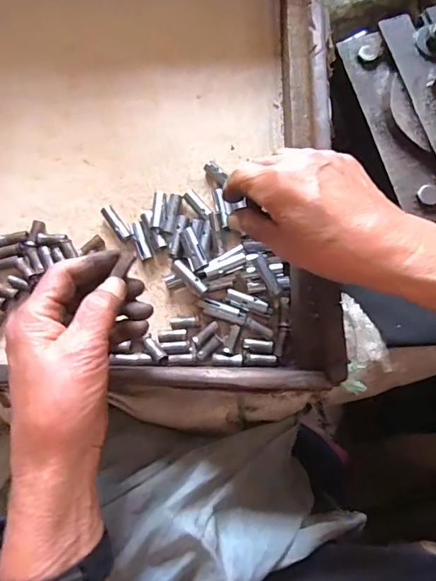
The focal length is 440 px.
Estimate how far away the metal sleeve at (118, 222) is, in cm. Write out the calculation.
Opposite edges: (103, 207), (130, 240)
Actual span ≈ 4.0 cm
Span in the image = √((130 − 103)² + (240 − 207)²) = 43 px
Distance = focal length × actual span ÷ span in the image = 440 × 4.0 ÷ 43 = 40.9 cm
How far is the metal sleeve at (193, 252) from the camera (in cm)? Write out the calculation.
Opposite edges: (182, 229), (201, 268)
Actual span ≈ 3.8 cm
Span in the image = √((201 − 182)² + (268 − 229)²) = 43 px
Distance = focal length × actual span ÷ span in the image = 440 × 3.8 ÷ 43 = 38.9 cm
